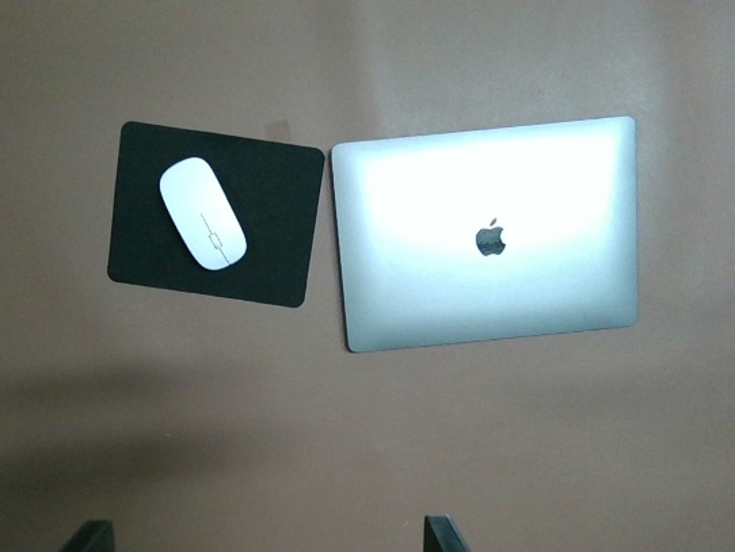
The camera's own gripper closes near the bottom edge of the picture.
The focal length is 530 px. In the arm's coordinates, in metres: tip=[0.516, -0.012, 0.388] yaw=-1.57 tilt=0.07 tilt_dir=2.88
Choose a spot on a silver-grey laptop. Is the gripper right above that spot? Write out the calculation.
Silver-grey laptop: pixel (495, 233)
Spot straight below the gripper: (302, 332)
Offset right in the image ~ 0.197 m
Offset up in the image ~ 0.100 m
Image right, in the arm's axes = (cos(yaw), sin(yaw)) = (cos(-1.57), sin(-1.57)) = (0.001, -1.000)
Image up, in the arm's axes = (-sin(yaw), cos(yaw)) = (1.000, 0.001)
Move = offset right * image right + offset up * image up = 0.197 * (0.001, -1.000) + 0.100 * (1.000, 0.001) = (0.100, -0.197) m
New position = tip + move = (0.516, -0.012) + (0.100, -0.197) = (0.616, -0.209) m
Length of the move = sqrt(0.100**2 + (-0.197)**2) = 0.221 m
Lined up (within 0.02 m)? 0.221 >= 0.02, so no
